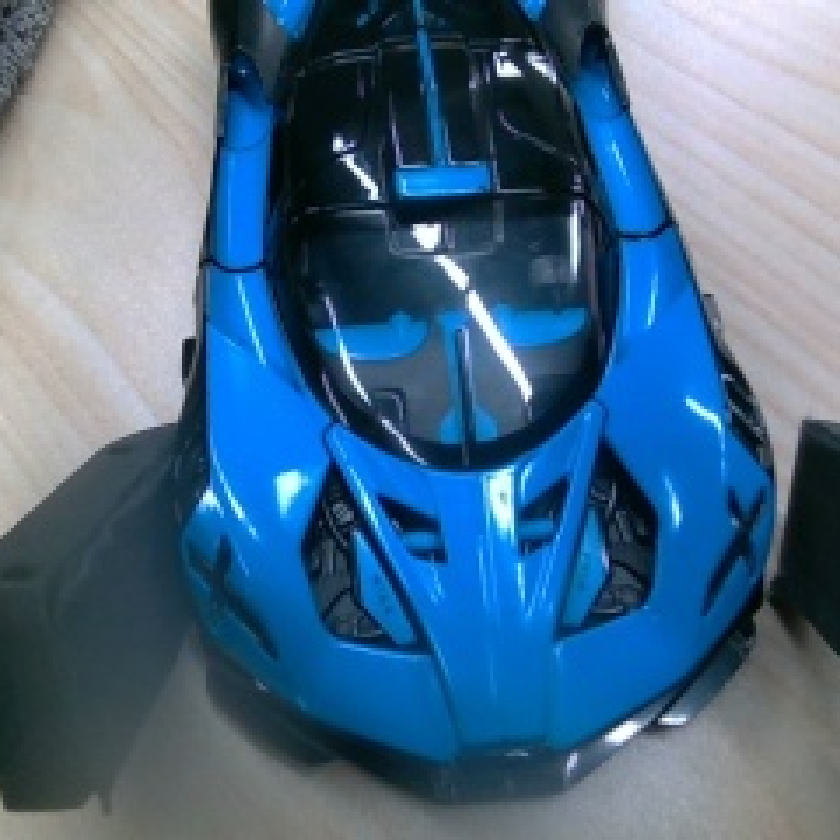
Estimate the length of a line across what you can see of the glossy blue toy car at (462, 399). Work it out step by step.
Actual size ≈ 6.4 cm
Edge pixels: (187, 399), (750, 399)
Size in pixels = 750 − 187 = 563 px
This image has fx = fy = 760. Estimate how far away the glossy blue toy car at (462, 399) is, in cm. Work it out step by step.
Distance = focal length × actual size / size in pixels = 760 × 6.4 / 563 = 8.6 cm
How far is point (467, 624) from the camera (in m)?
0.079
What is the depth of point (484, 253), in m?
0.094
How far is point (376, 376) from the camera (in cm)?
9.0
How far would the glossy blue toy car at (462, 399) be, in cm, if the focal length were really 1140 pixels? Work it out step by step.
Distance = focal length × actual size / size in pixels = 1140 × 6.4 / 563 = 13.0 cm
